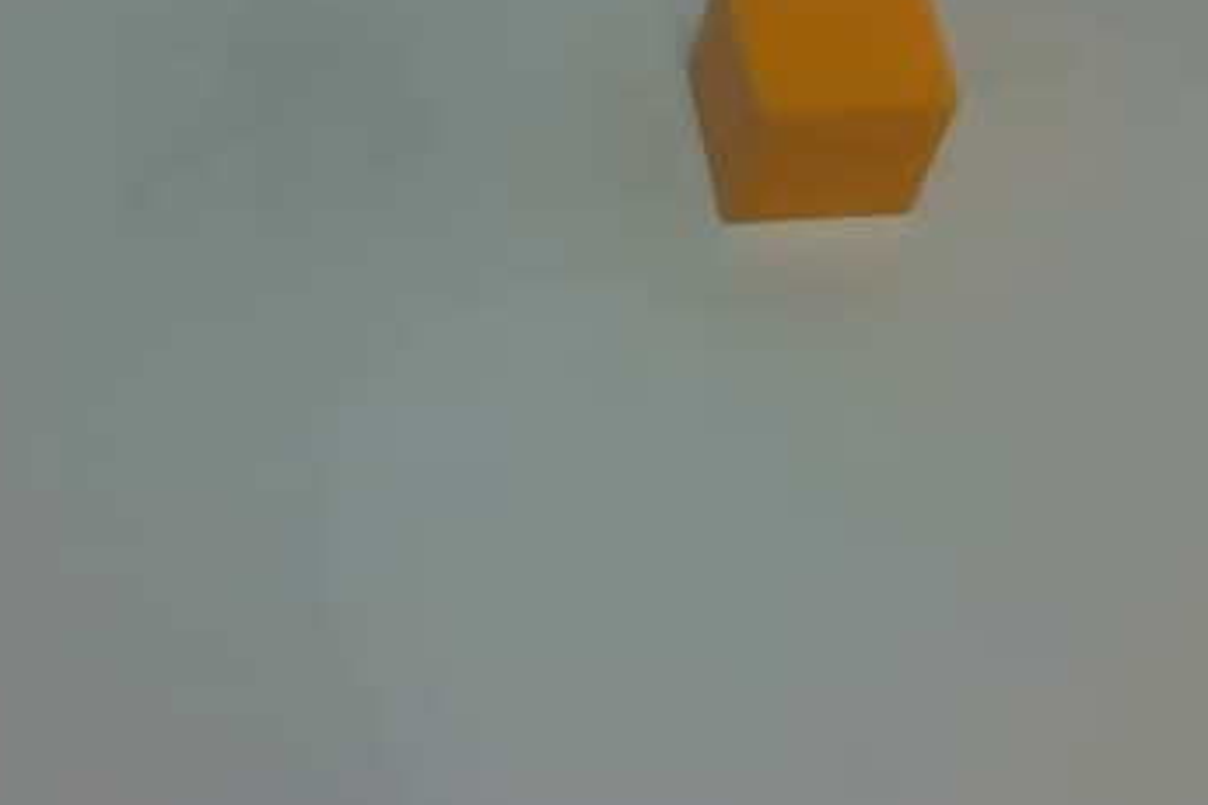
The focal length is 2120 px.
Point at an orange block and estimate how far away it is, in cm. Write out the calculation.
Pixel: (824, 68)
Edge pixels: (695, 87), (950, 75)
Size in the image = sqrt((950 - 695)^2 + (87 - 75)^2) = 255 px
Real size: about 4.9 cm
Depth = focal length * real size / size in the image = 2120 * 4.9 / 255 = 40.7 cm
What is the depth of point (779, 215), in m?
0.40
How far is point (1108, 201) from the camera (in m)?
0.41
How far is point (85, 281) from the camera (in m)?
0.37
